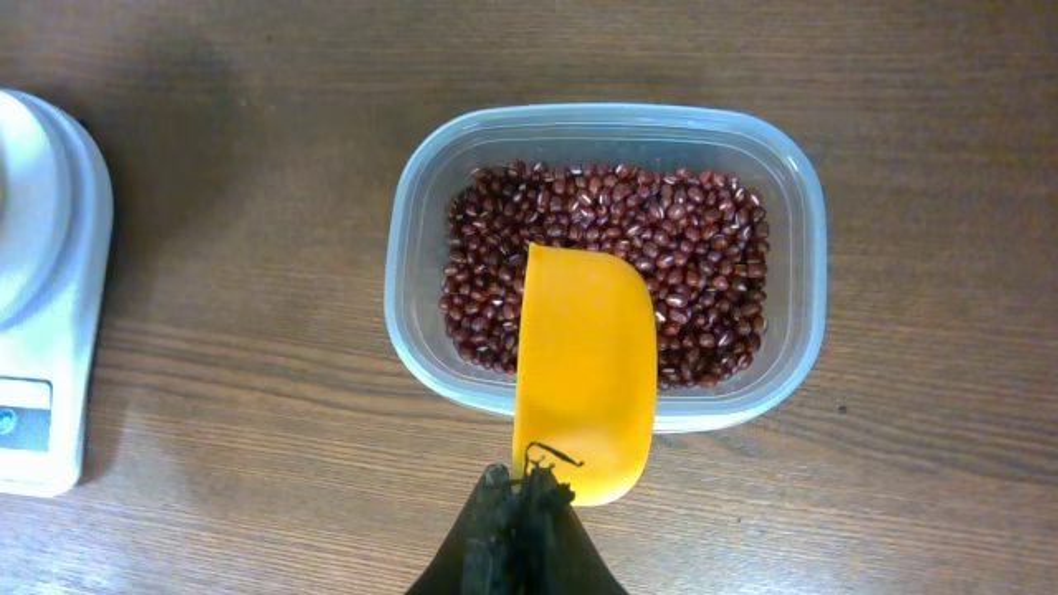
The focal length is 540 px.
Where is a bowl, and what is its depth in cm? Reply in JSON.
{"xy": [658, 138], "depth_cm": 20.9}
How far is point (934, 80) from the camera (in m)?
0.260
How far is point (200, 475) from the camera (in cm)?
28.6
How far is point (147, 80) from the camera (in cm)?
32.4
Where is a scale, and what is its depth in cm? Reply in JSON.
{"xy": [57, 199], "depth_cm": 28.0}
